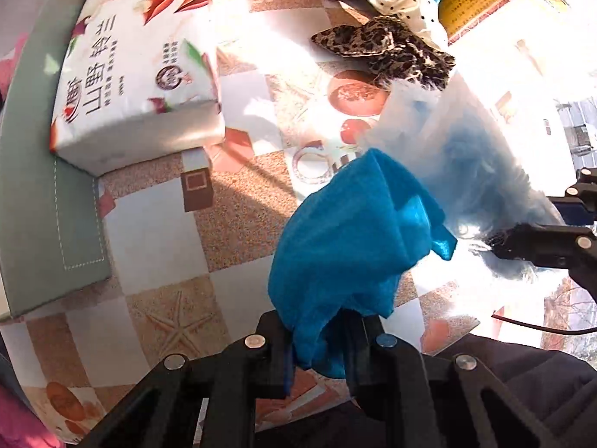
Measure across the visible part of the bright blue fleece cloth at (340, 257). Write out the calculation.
True size ≈ 4.9 cm
Opposite edges: (292, 214), (394, 305)
Size in pixels = √((394 - 292)² + (305 - 214)²) = 137 px
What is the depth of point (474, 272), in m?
0.203
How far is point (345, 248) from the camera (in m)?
0.075
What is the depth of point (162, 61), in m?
0.092
